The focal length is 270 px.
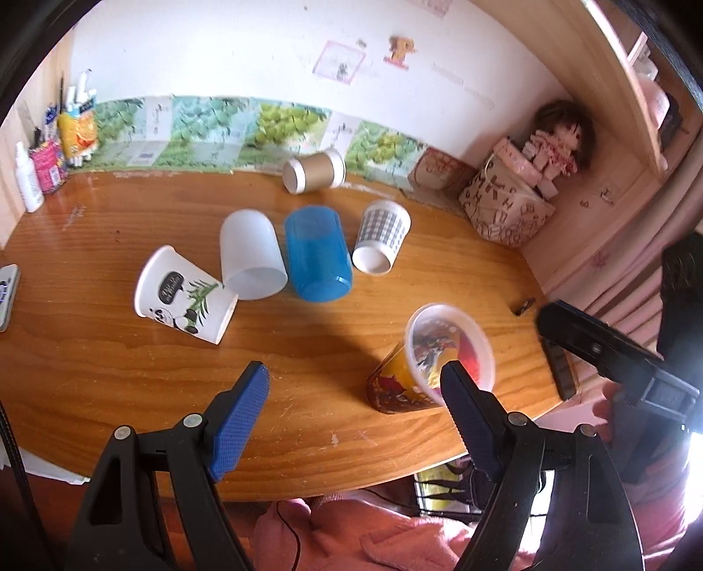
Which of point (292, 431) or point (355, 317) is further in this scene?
point (355, 317)

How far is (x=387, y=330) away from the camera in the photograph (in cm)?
32.4

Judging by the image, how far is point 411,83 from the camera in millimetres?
376

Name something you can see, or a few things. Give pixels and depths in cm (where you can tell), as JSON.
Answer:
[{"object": "printed plastic cup", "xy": [421, 364]}, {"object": "white frosted cup", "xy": [252, 254], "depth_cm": 24.5}, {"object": "blue cup", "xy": [317, 254], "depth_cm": 27.9}, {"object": "wooden table", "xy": [110, 351]}, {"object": "doll", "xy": [558, 136], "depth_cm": 39.5}, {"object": "brown paper cup", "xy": [314, 169], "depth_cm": 37.2}]

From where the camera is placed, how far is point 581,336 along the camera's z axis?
89mm

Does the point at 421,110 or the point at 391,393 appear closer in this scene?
the point at 391,393

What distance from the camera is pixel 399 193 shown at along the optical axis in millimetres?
525

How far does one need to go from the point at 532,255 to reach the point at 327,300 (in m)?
0.600

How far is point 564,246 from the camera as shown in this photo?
0.504 metres

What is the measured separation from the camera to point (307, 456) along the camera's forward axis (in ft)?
0.693

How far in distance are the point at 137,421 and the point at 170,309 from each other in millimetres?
111

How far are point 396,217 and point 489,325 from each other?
237 millimetres

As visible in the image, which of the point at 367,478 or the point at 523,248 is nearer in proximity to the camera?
the point at 367,478

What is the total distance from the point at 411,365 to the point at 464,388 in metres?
0.087

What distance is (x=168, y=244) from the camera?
270mm

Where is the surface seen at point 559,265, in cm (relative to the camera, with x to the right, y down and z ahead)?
(51.5, -7.2, 52.2)

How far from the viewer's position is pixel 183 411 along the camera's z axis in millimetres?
190

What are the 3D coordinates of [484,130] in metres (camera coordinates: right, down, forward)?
(0.298, -0.367, 0.469)
